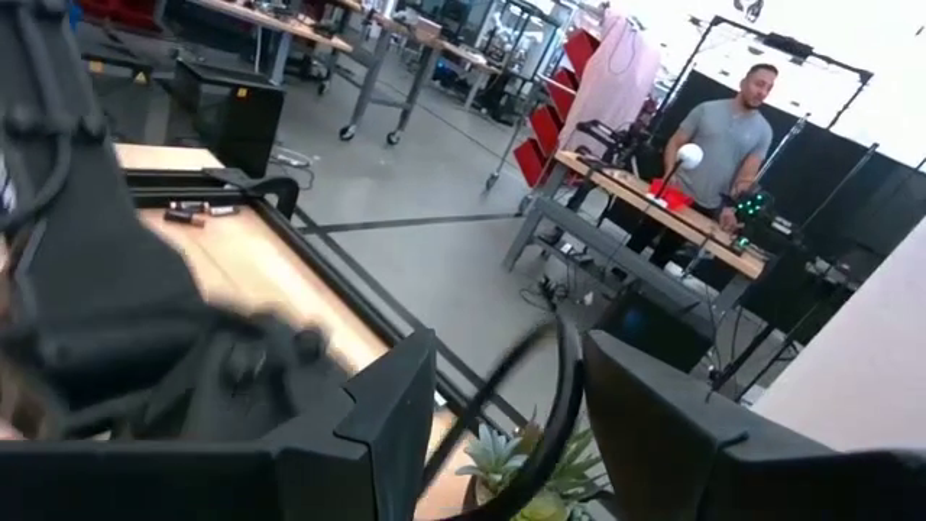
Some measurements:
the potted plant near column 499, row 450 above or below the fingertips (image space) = below
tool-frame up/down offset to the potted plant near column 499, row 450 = 23.9 centimetres down
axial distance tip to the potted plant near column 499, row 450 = 22.6 centimetres
